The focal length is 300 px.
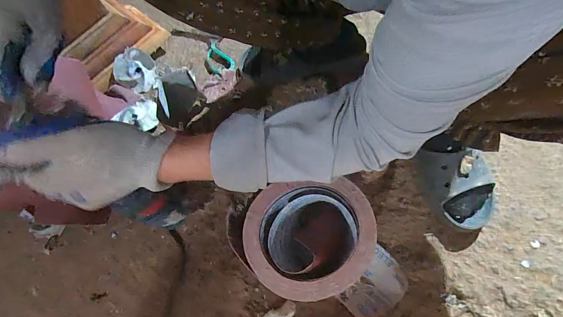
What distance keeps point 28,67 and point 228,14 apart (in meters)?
0.209

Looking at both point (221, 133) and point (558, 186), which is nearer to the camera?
point (221, 133)

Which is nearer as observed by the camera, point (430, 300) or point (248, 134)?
point (248, 134)

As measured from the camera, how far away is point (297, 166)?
0.272 metres

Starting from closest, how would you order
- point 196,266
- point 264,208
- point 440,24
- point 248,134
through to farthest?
point 440,24 → point 248,134 → point 264,208 → point 196,266

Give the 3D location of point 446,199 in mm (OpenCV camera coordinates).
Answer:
(258, 65, 469)

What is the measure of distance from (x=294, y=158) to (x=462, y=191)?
341 millimetres

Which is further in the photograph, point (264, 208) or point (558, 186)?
point (558, 186)

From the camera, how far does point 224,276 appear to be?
0.474m

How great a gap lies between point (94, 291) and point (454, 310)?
1.843ft

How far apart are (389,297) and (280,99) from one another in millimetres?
416

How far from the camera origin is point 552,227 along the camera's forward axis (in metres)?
0.480

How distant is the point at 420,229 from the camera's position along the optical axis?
48.9 centimetres

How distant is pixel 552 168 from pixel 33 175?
0.722 metres

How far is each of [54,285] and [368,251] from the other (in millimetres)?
519

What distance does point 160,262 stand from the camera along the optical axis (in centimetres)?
49.0

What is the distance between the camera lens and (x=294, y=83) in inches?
25.04

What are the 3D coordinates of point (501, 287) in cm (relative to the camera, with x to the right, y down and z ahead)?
(32.5, 19.0, 44.5)

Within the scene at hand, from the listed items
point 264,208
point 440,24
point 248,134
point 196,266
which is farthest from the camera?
point 196,266

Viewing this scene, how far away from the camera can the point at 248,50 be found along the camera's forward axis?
0.651 metres

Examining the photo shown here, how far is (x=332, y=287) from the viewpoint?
37.0cm

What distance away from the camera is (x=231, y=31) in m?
0.380

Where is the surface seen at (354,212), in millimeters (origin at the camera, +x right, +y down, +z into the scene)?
(97, 72, 401)
